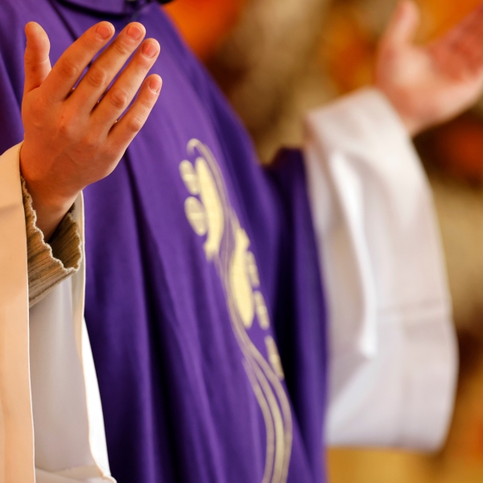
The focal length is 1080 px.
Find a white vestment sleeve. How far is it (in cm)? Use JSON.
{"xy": [380, 278], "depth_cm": 97.0}
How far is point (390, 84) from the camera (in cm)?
102.8
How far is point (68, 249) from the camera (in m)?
0.567
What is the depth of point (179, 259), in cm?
70.1
